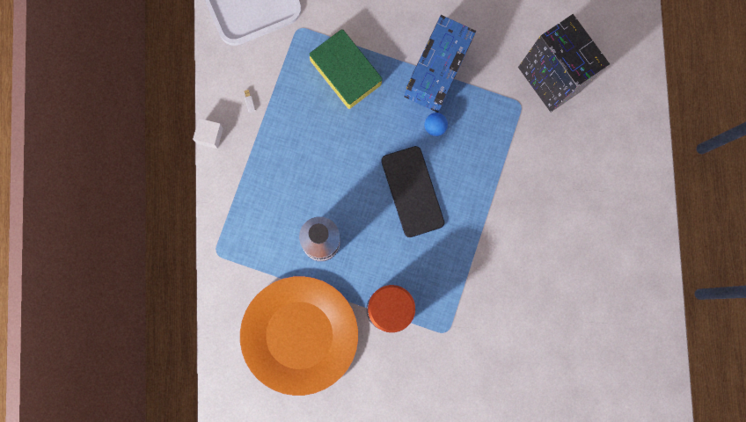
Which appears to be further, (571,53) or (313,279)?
(313,279)

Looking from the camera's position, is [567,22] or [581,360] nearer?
[567,22]

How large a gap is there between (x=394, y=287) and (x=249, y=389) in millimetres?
308

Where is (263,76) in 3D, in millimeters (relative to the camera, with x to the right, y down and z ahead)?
(-190, -232, 1454)

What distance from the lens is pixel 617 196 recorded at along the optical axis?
57.07 inches

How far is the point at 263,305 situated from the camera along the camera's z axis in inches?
54.80

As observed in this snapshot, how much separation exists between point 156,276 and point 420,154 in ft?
3.13

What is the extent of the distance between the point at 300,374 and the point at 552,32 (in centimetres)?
68.2

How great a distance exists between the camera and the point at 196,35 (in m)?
1.46

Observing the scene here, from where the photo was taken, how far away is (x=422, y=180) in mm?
1431

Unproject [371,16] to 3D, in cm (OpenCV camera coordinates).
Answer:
(-0.2, -34.2, 147.4)

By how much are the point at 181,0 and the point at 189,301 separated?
785 millimetres

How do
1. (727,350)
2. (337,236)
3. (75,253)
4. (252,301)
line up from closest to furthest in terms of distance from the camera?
(337,236) < (252,301) < (75,253) < (727,350)

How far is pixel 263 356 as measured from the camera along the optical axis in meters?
1.39

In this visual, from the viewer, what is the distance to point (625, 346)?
1418mm

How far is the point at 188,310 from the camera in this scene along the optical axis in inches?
82.67

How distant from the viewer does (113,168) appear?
6.040 feet

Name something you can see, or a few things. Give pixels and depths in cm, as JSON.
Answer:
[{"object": "can", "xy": [391, 309], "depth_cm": 130.1}, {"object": "phone", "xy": [413, 192], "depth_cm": 142.8}]
